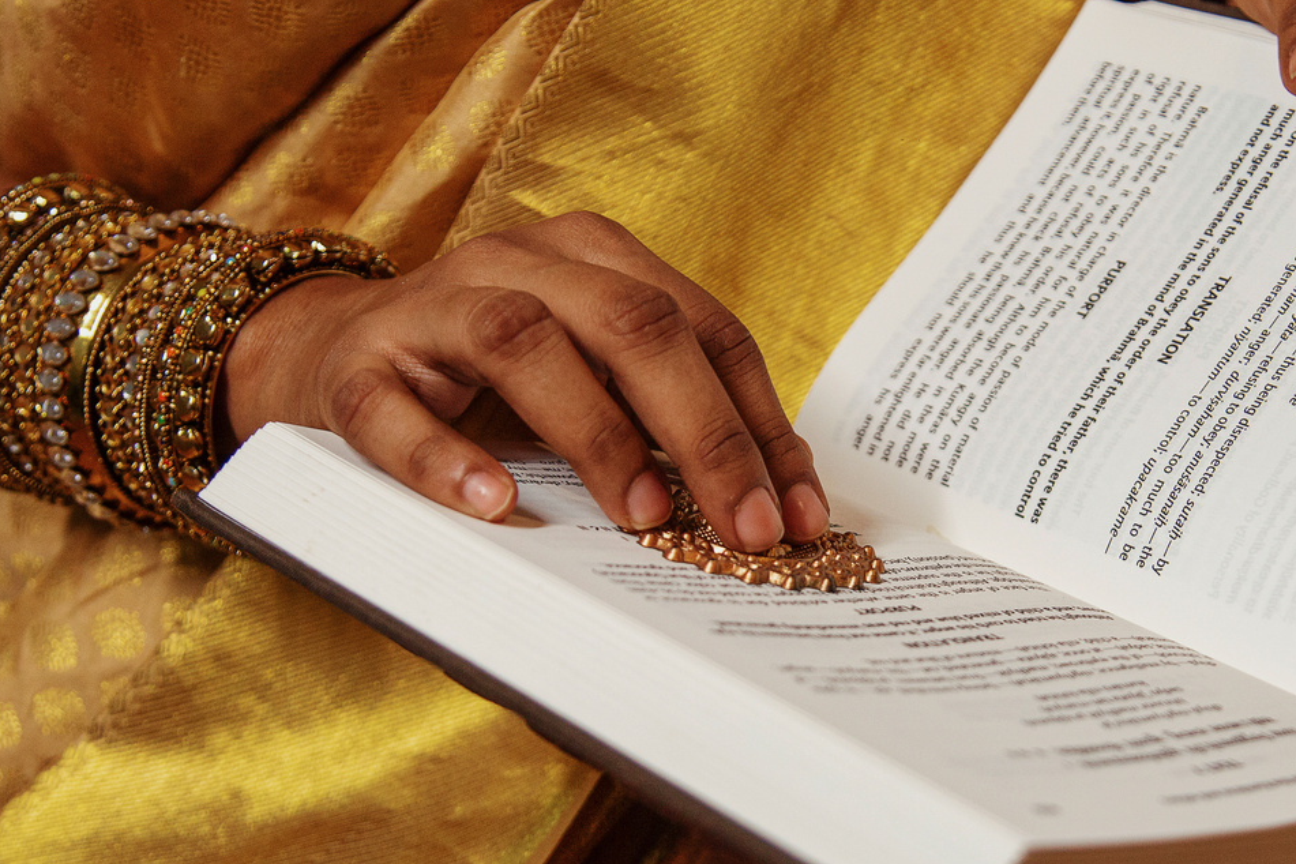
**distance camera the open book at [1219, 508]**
Its depth is about 34.7 cm.

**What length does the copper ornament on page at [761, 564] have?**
Looks like 4.7 cm.

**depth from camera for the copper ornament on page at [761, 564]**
Roughly 33.0 cm.

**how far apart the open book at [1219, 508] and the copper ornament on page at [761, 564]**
~8.8 cm

